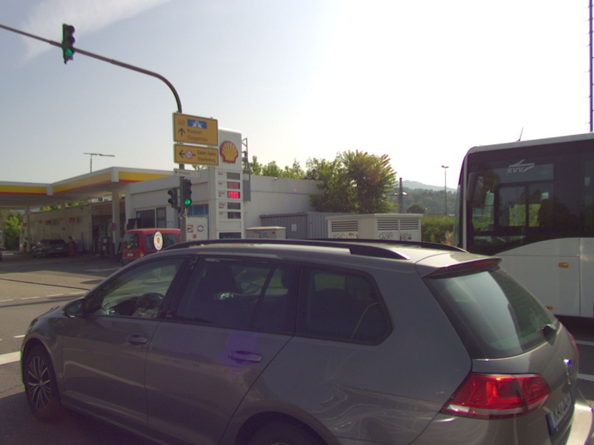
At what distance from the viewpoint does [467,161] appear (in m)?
8.33

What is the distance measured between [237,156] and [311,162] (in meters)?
11.2

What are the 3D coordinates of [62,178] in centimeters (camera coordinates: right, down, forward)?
(-1612, -296, 3147)

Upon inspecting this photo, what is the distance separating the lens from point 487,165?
8.10m

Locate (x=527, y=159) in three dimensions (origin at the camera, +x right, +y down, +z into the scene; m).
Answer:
(3.63, -0.97, 7.94)

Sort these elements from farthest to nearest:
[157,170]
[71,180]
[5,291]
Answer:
[71,180] → [157,170] → [5,291]

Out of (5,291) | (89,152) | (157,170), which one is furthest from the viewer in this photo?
(89,152)

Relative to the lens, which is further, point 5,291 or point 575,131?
point 5,291

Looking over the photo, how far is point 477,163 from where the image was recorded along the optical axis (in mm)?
8210

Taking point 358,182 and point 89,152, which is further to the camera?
point 89,152

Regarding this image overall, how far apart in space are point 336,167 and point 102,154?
111 feet

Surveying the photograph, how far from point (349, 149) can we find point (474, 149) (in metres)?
16.8

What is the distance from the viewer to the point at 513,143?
26.1ft

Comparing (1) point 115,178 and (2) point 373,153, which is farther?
(1) point 115,178

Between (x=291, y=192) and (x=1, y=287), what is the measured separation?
14.4 metres

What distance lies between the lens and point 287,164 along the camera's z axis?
27618 mm

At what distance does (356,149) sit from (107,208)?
19.5m

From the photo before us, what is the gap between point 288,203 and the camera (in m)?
24.9

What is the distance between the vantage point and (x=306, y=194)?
2602 centimetres

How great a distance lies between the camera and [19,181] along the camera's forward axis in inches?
1248

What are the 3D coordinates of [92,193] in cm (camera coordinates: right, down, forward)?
(-1588, -221, 3566)

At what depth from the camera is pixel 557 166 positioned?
26.0ft

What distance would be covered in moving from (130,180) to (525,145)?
2348cm
